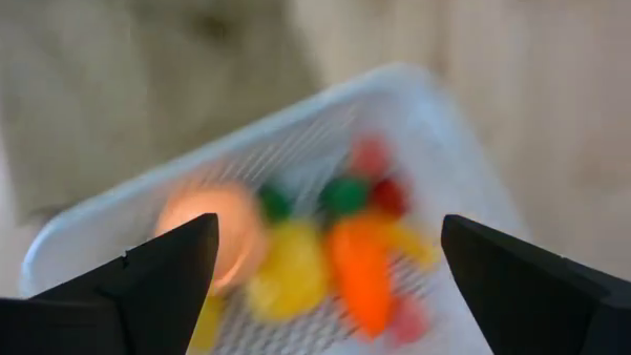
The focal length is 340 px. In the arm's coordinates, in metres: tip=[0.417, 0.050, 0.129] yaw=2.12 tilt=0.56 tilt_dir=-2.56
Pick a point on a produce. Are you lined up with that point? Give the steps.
Produce: pixel (309, 251)
Going straight down, the gripper lands at: (321, 234)
Error right in the image ≈ -0.007 m
Error up in the image ≈ -0.010 m
Image right, in the arm's axes = (cos(yaw), sin(yaw)) = (cos(2.12), sin(2.12)) = (-0.522, 0.853)
Image up, in the arm's axes = (-sin(yaw), cos(yaw)) = (-0.853, -0.522)
Move = error right × image right + error up × image up = -0.007 × (-0.522, 0.853) + (-0.010) × (-0.853, -0.522) = (0.012, -0.001) m
Goal = tip + move = (0.417, 0.050) + (0.012, -0.001) = (0.429, 0.049) m
Distance to move = √(0.012² + (-0.001)²) = 0.012 m
Lined up (within 0.02 m)? 0.012 < 0.02, so yes
